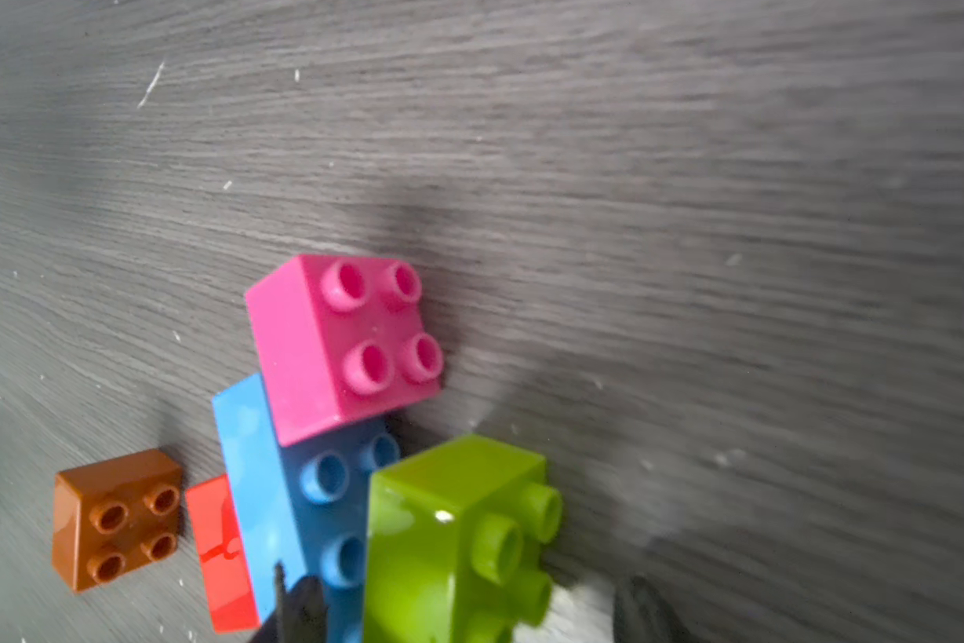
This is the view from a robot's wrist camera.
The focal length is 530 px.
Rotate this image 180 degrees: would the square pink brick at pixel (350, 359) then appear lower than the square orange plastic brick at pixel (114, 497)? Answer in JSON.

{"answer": "yes"}

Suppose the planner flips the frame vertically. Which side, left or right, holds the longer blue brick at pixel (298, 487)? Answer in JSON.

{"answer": "left"}

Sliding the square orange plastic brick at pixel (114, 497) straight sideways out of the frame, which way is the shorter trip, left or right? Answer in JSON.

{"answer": "left"}

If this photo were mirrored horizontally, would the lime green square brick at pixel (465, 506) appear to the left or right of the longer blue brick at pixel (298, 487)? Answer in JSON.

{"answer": "left"}

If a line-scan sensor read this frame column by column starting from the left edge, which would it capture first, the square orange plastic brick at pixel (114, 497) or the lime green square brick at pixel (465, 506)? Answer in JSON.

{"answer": "the square orange plastic brick"}

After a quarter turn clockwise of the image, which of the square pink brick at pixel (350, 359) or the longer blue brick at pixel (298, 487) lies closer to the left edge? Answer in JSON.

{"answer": "the longer blue brick"}

